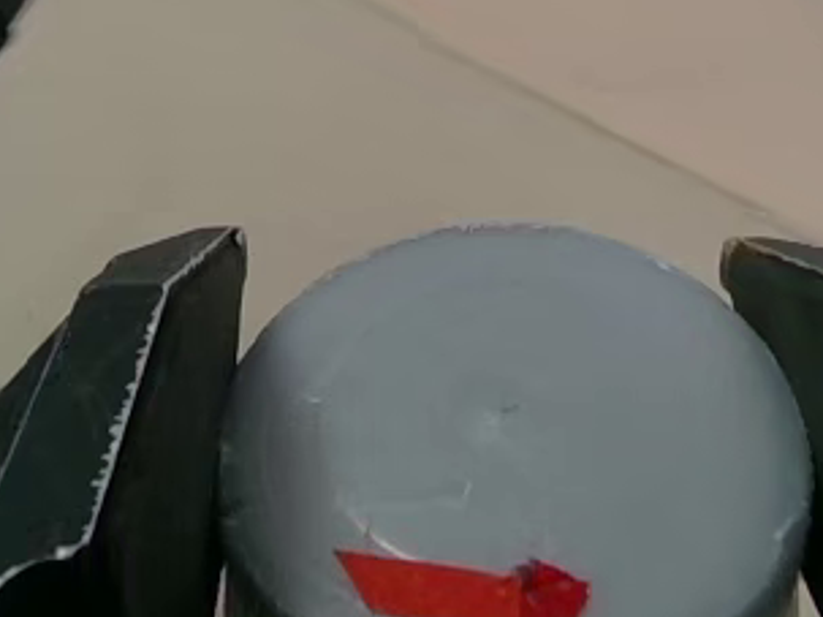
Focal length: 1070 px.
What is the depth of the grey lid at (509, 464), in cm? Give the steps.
Physical size ≈ 4.4 cm
Opposite edges: (224, 464), (808, 464)
Size in pixels = 808 - 224 = 584 px
Distance from the camera = focal length * physical size / size in pixels = 1070 * 4.4 / 584 = 8.1 cm
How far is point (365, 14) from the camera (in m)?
0.508
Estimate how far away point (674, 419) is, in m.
0.081
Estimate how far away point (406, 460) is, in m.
0.079
